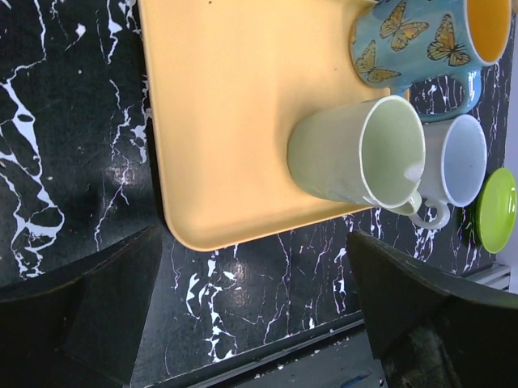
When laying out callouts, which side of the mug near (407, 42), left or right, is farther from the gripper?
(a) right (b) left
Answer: (a)
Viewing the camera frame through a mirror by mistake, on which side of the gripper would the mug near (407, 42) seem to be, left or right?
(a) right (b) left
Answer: (b)
